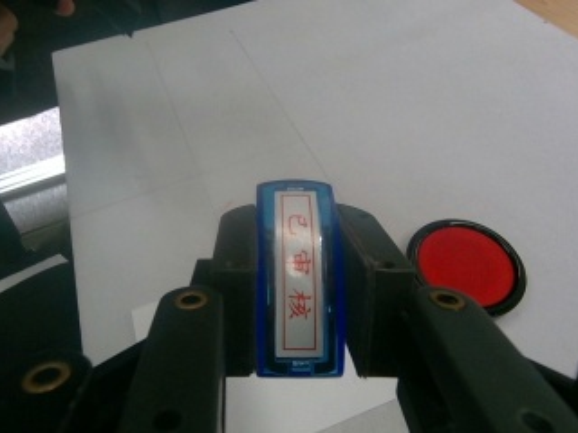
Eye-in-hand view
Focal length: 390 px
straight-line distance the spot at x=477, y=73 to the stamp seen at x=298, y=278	37 centimeters.
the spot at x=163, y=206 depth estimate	30 centimeters.
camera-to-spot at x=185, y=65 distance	41 centimeters.
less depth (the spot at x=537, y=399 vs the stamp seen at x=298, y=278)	The spot at x=537, y=399.
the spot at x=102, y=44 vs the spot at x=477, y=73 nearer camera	The spot at x=477, y=73.
